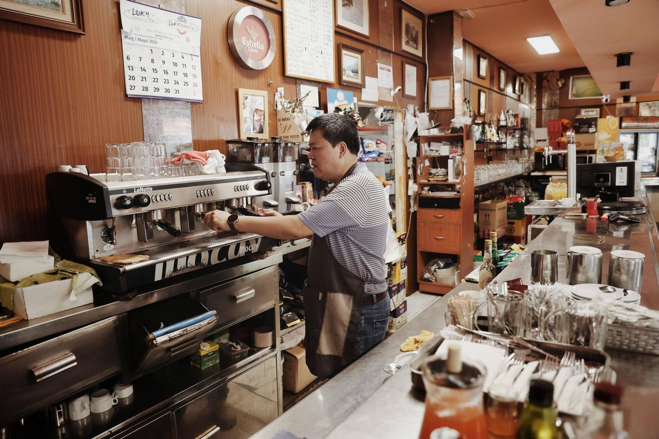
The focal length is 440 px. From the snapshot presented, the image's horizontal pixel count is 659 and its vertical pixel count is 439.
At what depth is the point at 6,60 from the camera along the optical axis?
6.07 feet

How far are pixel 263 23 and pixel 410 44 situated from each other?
2.44 metres

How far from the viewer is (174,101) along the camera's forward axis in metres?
2.51

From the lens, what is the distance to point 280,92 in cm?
322

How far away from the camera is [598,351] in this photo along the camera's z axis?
93cm

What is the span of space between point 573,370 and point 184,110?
7.68ft

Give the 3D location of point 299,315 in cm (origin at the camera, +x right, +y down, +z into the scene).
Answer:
(-21, 67, 303)

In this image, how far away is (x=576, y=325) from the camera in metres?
1.04

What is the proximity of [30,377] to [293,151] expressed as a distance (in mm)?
1863

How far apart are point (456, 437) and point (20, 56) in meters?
2.23

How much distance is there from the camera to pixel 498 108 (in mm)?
8109

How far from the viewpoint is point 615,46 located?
3379 mm

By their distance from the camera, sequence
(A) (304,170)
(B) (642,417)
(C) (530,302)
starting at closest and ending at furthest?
(B) (642,417), (C) (530,302), (A) (304,170)

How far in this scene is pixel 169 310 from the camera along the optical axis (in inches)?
80.4

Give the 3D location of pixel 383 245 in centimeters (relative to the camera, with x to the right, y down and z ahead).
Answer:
(25, 12, 203)

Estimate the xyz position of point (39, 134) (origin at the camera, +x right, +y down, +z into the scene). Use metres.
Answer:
(-1.31, -0.38, 1.97)

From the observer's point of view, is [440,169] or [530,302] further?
[440,169]

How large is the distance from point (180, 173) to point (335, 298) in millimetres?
1045

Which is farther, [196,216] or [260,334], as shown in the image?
[260,334]

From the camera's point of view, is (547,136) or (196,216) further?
(547,136)

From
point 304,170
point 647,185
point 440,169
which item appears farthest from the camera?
point 647,185

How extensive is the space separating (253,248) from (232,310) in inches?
13.7

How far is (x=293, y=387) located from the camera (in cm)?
307
